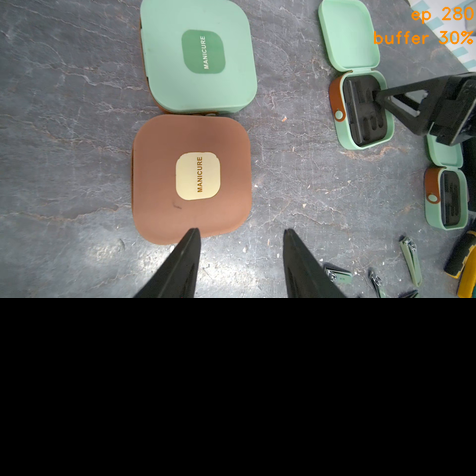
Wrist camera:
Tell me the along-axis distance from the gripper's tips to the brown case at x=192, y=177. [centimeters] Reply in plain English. Approx. 6.0 centimetres.
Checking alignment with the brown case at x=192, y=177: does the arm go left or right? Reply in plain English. I'm going with left.
